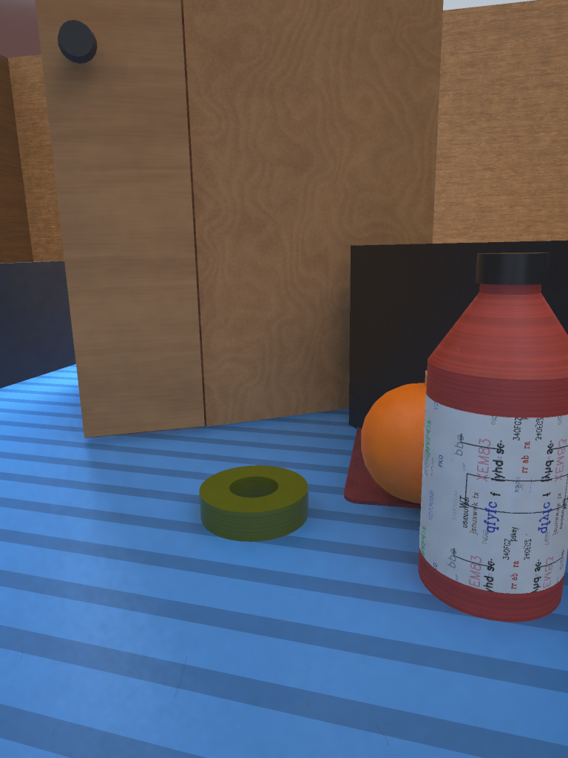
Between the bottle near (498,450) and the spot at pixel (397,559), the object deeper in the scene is the spot at pixel (397,559).
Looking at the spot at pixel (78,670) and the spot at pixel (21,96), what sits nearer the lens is the spot at pixel (78,670).
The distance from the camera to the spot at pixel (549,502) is 235 mm.
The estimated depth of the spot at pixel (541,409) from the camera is 223 mm.
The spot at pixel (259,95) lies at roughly 471 mm from the camera.
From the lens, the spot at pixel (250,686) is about 214 mm away.
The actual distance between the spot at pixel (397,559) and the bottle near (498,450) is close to 101 mm.
